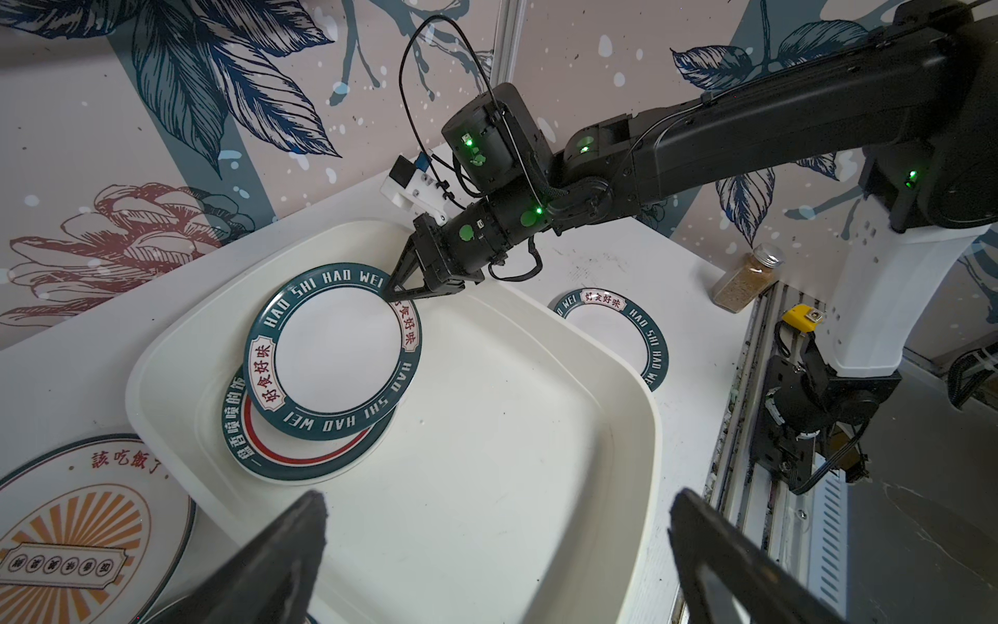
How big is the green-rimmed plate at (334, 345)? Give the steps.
True span: about 17.6 cm
Opposite edges: (278, 291), (385, 415)
Apparent span = sqrt((385 - 278)^2 + (415 - 291)^2) = 164 px
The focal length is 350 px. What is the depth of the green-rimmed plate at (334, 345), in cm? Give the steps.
Distance = focal length * true span / apparent span = 350 * 17.6 / 164 = 37.6 cm
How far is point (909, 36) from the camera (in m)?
0.211
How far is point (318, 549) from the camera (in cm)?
9.2
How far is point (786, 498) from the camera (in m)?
0.436
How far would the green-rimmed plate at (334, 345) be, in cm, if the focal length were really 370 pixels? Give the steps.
Distance = focal length * true span / apparent span = 370 * 17.6 / 164 = 39.7 cm
